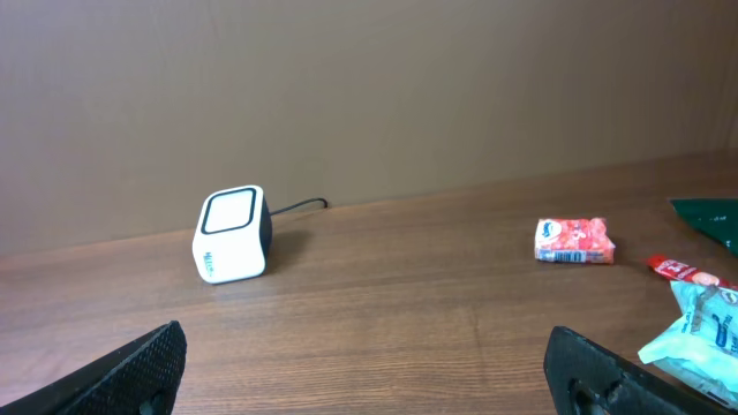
Seen from the camera, the spot at pixel (580, 73) lies at a depth of 53.9 cm.
The real-world distance between the spot at pixel (347, 256) and the spot at pixel (301, 50) is approximately 30.5 cm.
In this image, the spot at pixel (347, 256) is behind the spot at pixel (674, 369) by roughly 24.7 cm.
Between the spot at pixel (301, 50) and the spot at pixel (474, 297), the one closer to the camera is the spot at pixel (474, 297).
